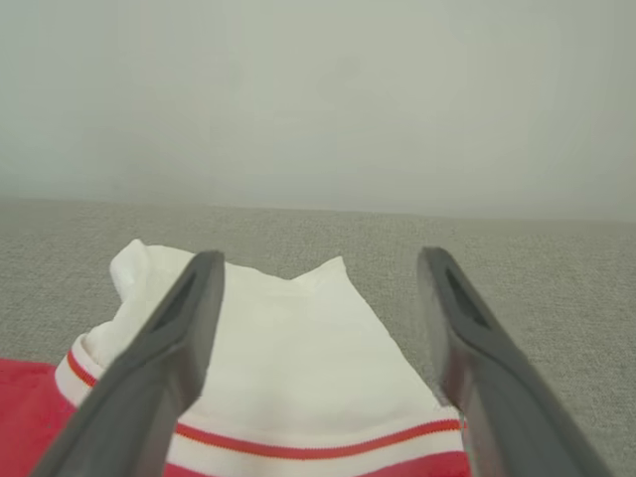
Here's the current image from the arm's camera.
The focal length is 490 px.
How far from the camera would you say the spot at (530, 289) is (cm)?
approx. 26.3 cm

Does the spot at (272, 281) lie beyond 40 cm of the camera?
no

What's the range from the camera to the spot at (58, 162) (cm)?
approx. 51.0 cm

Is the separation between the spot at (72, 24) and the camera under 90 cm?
yes

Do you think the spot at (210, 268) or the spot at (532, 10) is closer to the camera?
the spot at (210, 268)

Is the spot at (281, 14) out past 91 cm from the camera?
no

